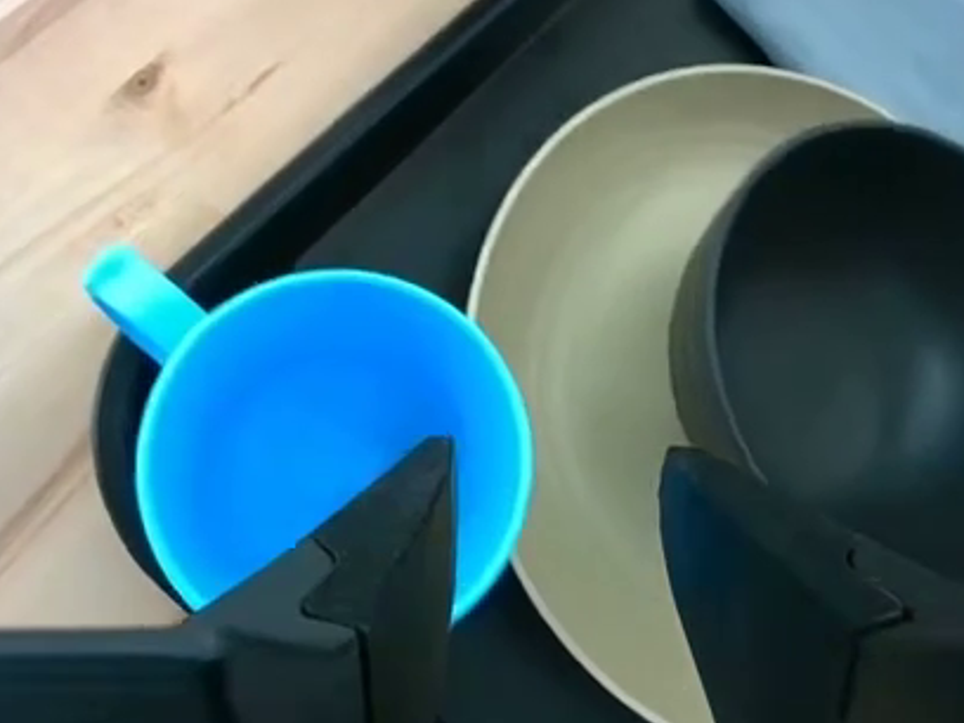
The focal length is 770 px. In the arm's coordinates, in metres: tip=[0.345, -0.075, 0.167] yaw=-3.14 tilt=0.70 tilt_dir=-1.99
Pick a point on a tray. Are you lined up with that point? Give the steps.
Tray: pixel (603, 15)
Spot straight below the gripper: (360, 523)
Offset right in the image ≈ 0.095 m
Offset up in the image ≈ 0.222 m
Image right, in the arm's axes = (cos(yaw), sin(yaw)) = (cos(-3.14), sin(-3.14)) = (-1.000, -0.002)
Image up, in the arm's axes = (-sin(yaw), cos(yaw)) = (0.002, -1.000)
Move = offset right × image right + offset up × image up = 0.095 × (-1.000, -0.002) + 0.222 × (0.002, -1.000) = (-0.095, -0.222) m
Target = tip + move = (0.345, -0.075) + (-0.095, -0.222) = (0.250, -0.297) m
Length of the move = √((-0.095)² + (-0.222)²) = 0.241 m
Lined up (within 0.02 m)? 0.241 ≥ 0.02, so no
